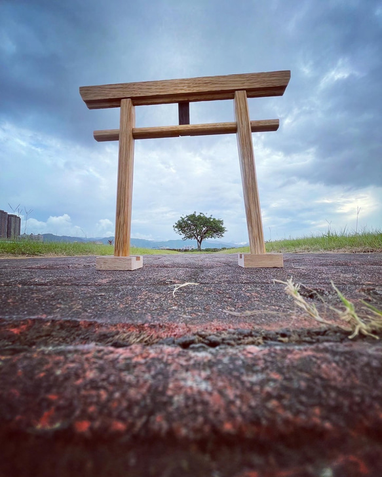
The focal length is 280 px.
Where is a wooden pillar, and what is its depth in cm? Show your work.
Position in the image: (251, 190)
Endpoints: (238, 91), (260, 267)
Size in pixels = sqrt((260 - 238)^2 + (267 - 91)^2) = 177 px
Real size ≈ 18.1 cm
Distance from the camera = focal length * real size / size in pixels = 280 * 18.1 / 177 = 28.6 cm
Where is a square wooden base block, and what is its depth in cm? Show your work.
Position in the image: (119, 263)
Endpoints: (95, 263), (143, 262)
Size in pixels = sqrt((143 - 95)^2 + (263 - 262)^2) = 48 px
Real size ≈ 4.6 cm
Distance from the camera = focal length * real size / size in pixels = 280 * 4.6 / 48 = 26.8 cm
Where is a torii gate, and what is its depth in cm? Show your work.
Position in the image: (183, 100)
Endpoints: (97, 267), (250, 73)
Size in pixels = sqrt((250 - 97)^2 + (267 - 73)^2) = 247 px
Real size ≈ 26.8 cm
Distance from the camera = focal length * real size / size in pixels = 280 * 26.8 / 247 = 30.4 cm
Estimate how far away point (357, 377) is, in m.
0.091
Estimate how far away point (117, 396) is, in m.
0.088
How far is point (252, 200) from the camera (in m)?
0.288
